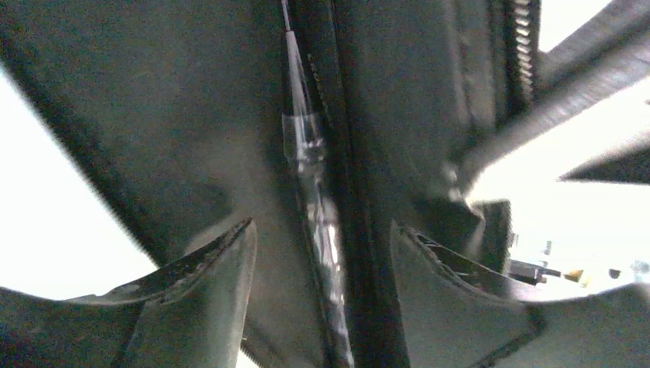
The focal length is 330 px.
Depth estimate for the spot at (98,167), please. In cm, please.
Its depth is about 11 cm.
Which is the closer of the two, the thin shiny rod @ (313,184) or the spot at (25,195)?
Looks like the spot at (25,195).
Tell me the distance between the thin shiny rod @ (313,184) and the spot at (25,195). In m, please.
My estimate is 0.09 m.
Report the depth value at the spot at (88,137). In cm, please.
Around 11 cm.
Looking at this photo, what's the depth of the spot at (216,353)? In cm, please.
Roughly 9 cm from the viewpoint.
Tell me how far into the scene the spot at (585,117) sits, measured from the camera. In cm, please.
I'd say 6 cm.
